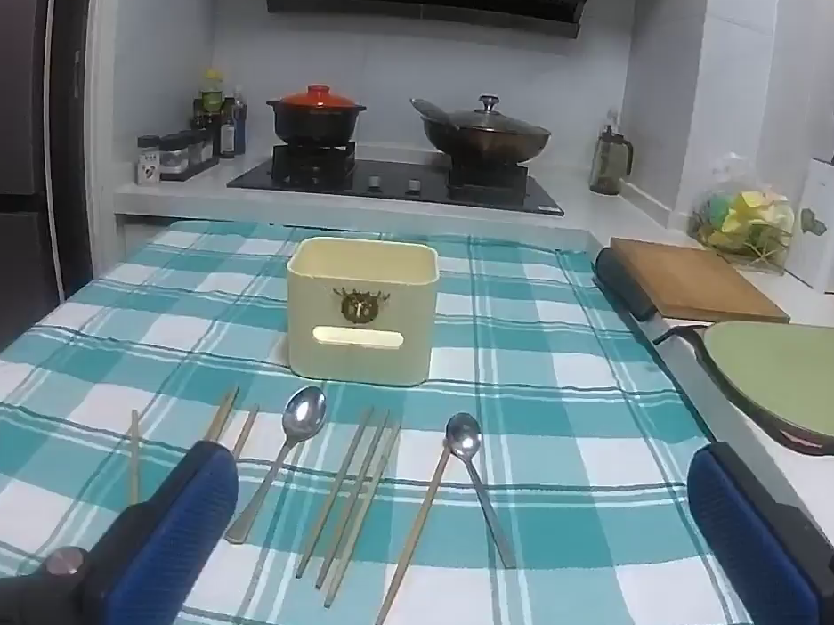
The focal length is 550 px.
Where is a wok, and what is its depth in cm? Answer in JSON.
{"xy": [491, 138], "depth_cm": 120.2}
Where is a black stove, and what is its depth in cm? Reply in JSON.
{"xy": [293, 170], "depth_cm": 124.7}
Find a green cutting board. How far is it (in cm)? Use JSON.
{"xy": [832, 387], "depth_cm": 51.8}
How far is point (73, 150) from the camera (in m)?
0.90
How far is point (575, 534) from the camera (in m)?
0.41
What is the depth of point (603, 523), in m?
0.42
